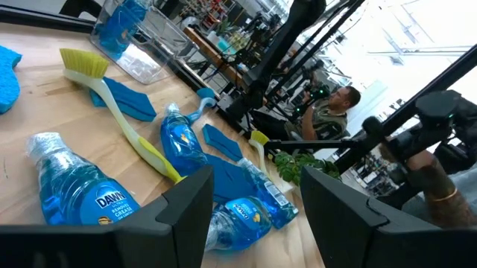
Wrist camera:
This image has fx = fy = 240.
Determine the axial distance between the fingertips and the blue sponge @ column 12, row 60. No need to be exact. 20 cm from the fingertips.
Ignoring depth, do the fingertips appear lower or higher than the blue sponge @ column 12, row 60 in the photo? In the photo, the fingertips appear lower than the blue sponge @ column 12, row 60.
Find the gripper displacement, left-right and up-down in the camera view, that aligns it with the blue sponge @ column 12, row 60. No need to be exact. Shift it 28 cm left and 4 cm up.
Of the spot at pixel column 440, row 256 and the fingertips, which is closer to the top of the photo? The fingertips are nearer the top of the photo than the spot at pixel column 440, row 256.
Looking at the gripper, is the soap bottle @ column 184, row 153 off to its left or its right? Left, I think.
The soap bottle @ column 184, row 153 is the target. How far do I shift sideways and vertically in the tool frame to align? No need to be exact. It's 10 cm left and 10 cm down in the gripper's frame.
